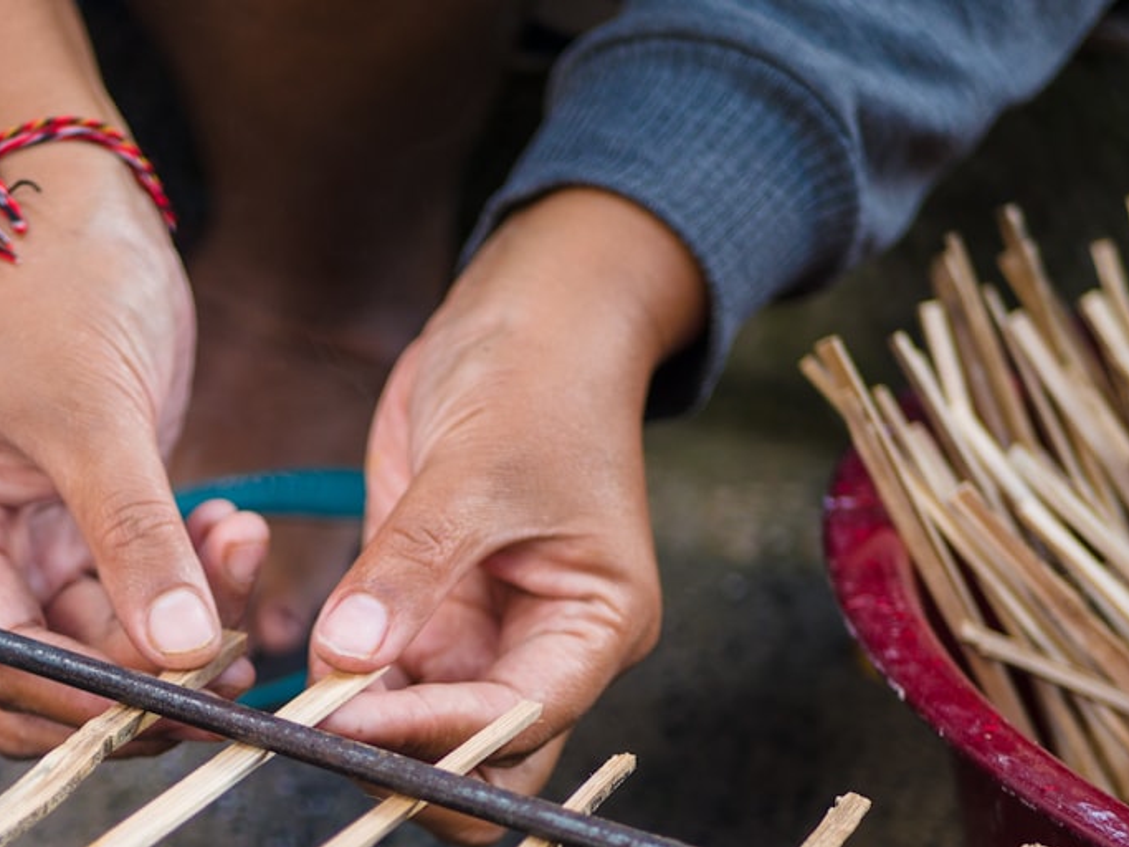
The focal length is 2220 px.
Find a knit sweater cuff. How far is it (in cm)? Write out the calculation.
Location: (701, 177)
Edges: (562, 62), (830, 277)
Apparent size = sqrt((830 - 562)^2 + (277 - 62)^2) = 344 px
Actual size: about 9.3 cm
Depth = focal length * actual size / apparent size = 2220 * 9.3 / 344 = 60.0 cm
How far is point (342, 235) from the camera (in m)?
0.828
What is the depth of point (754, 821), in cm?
69.7
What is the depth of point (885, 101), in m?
0.606
